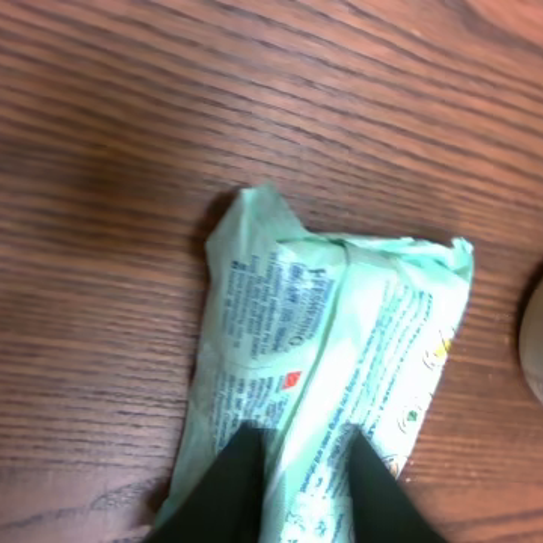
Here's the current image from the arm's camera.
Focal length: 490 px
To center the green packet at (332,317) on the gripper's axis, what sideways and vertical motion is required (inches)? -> 0.3 right and 0.9 up
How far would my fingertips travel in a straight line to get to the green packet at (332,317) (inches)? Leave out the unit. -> 1.0
